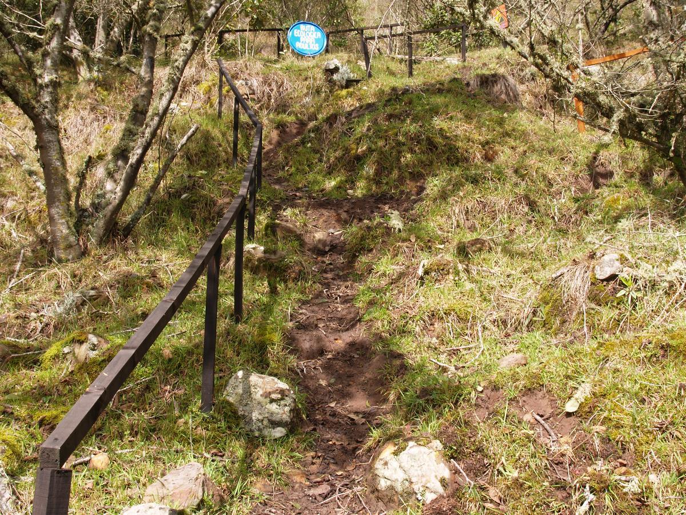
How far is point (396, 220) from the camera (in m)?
5.383
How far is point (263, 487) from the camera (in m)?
2.490
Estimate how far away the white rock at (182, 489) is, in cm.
222.7
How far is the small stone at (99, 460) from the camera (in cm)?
240.6
